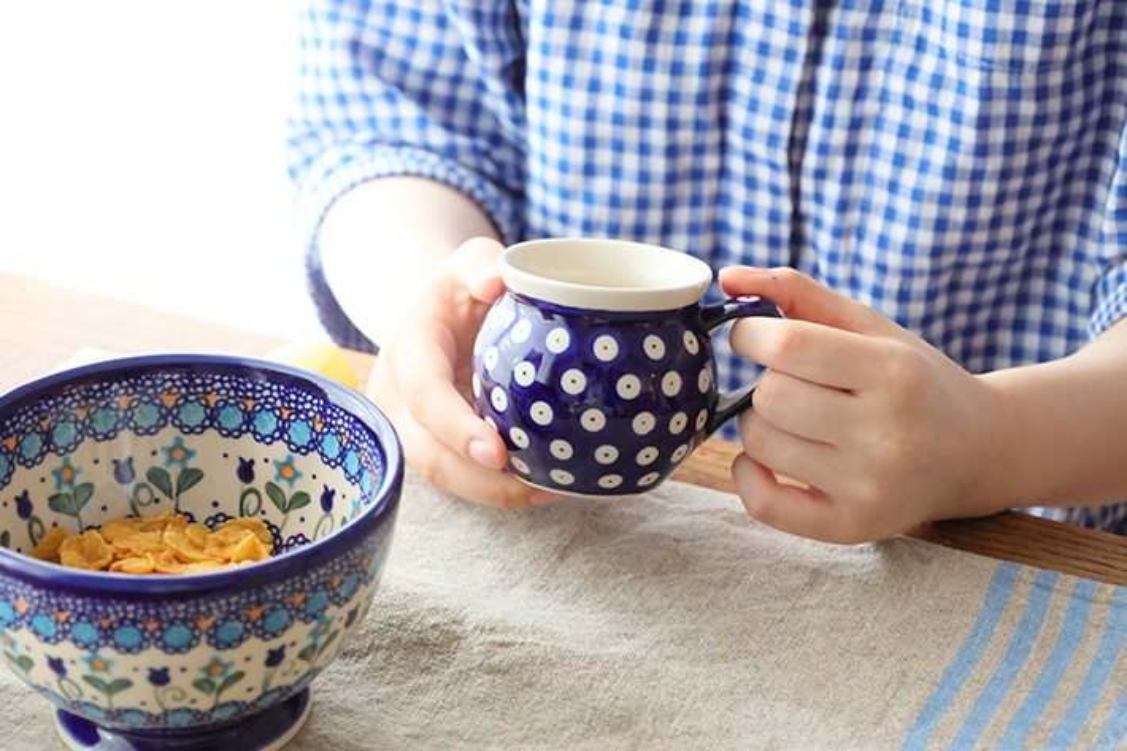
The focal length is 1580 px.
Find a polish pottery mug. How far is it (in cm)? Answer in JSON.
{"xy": [603, 364], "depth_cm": 55.2}
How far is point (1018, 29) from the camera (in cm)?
75.2
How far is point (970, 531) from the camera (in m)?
0.653
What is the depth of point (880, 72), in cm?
78.1
